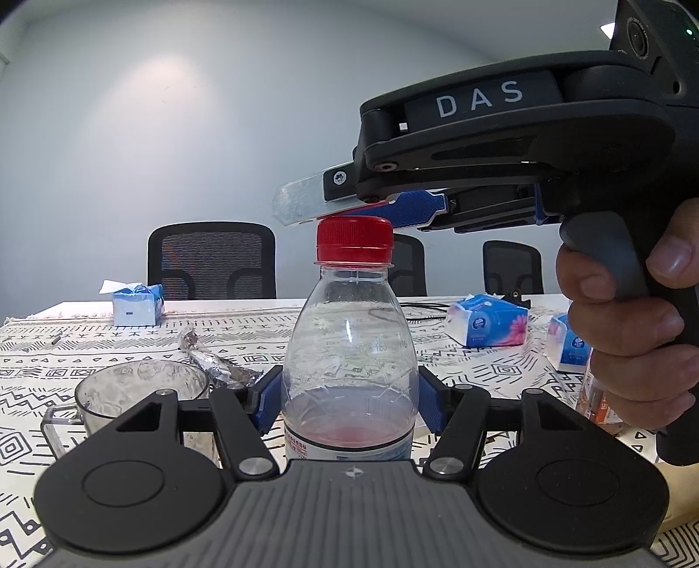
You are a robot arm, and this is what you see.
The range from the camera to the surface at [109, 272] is 4.5 feet.
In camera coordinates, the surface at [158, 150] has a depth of 4.6 feet.
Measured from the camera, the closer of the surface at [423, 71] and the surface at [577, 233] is the surface at [577, 233].
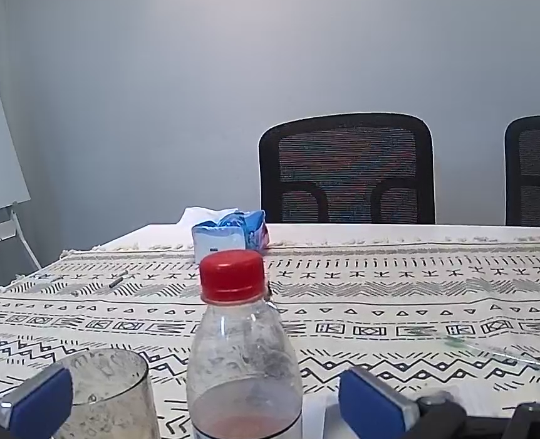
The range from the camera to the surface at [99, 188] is 7.1 feet.
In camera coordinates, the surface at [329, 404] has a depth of 1.2 feet.
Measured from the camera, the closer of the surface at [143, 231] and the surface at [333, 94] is the surface at [143, 231].
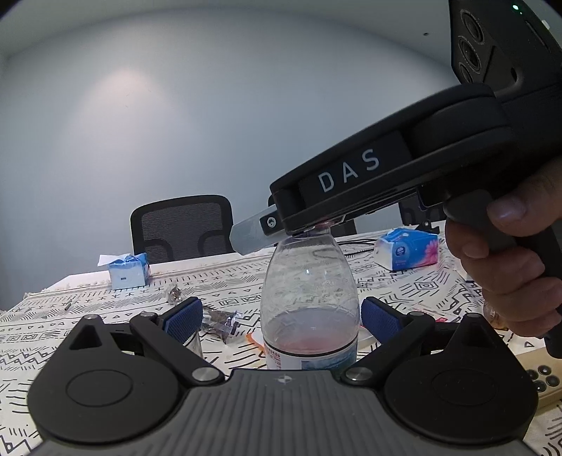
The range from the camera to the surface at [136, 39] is 4.5 feet.
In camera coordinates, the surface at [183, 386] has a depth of 0.2 feet.
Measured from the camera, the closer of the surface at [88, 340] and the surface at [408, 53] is the surface at [88, 340].
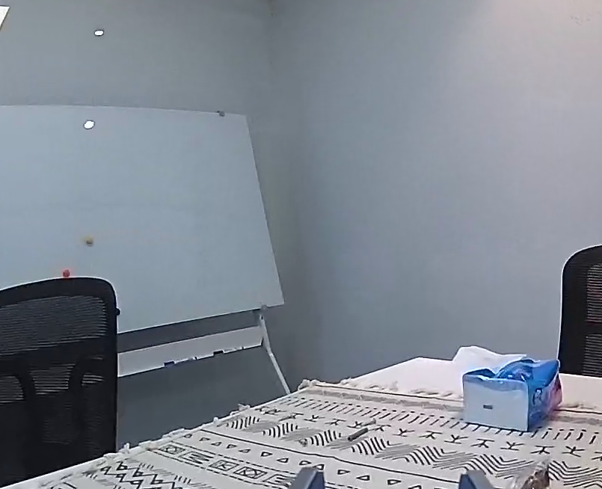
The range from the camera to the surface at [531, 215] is 5.7 feet.
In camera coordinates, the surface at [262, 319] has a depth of 7.6 feet.
